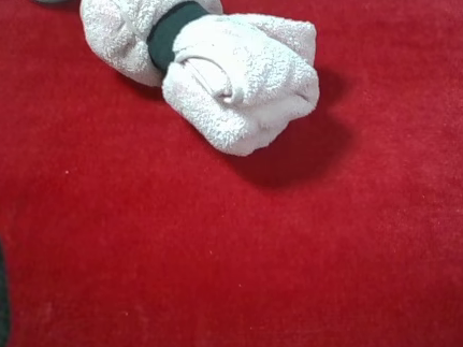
fingertip-to-pink rolled towel at (205, 62) lateral offset: 1.5 centimeters to the left.
fingertips to the pink rolled towel at (205, 62) along approach axis: 29.7 centimeters.
